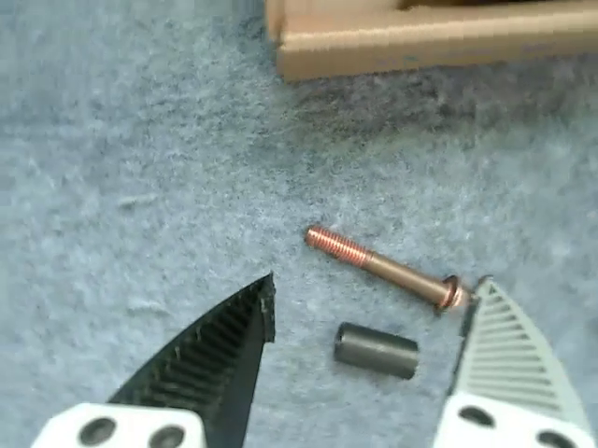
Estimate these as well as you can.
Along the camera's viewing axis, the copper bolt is 7 in out.
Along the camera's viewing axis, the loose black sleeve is 7 in out.
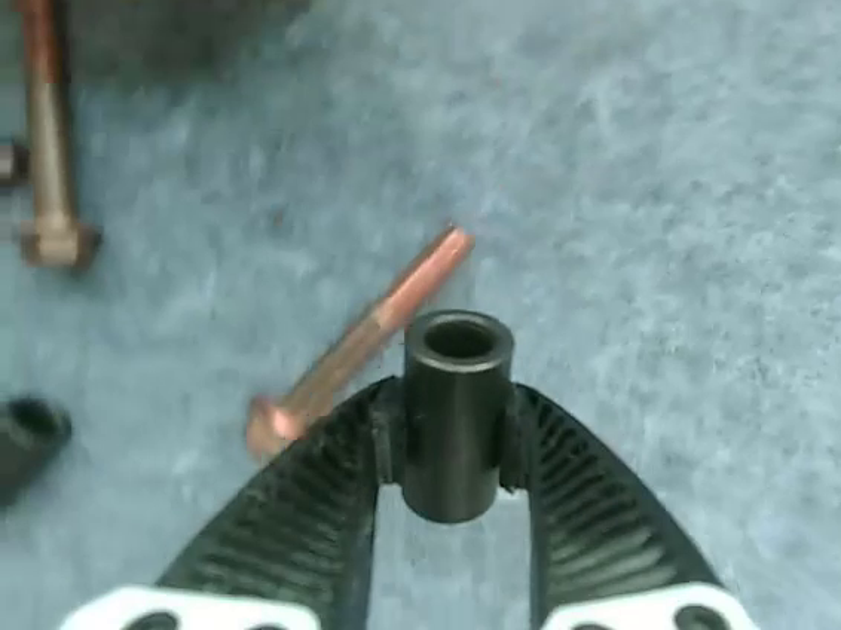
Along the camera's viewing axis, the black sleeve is 4 in out.
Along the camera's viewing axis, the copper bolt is 7 in out.
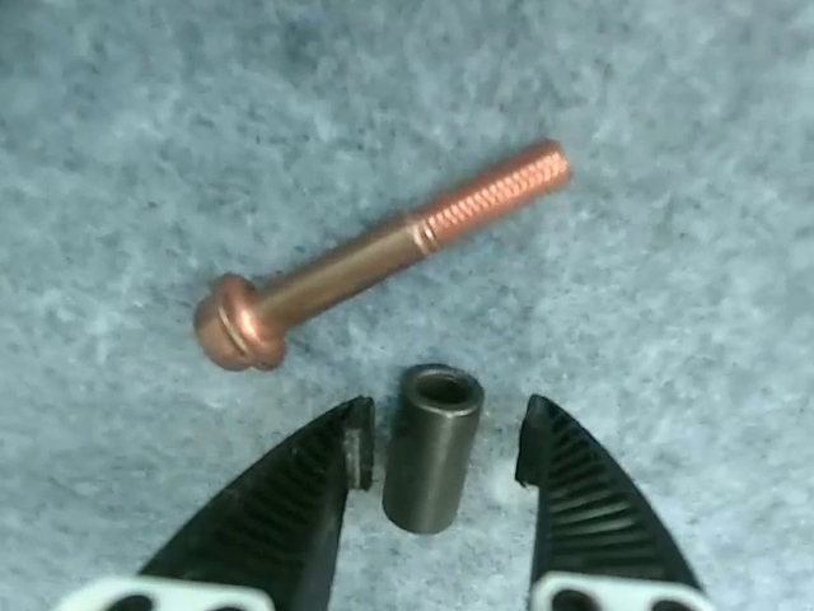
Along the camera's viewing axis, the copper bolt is 4 in out.
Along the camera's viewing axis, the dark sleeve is 4 in out.
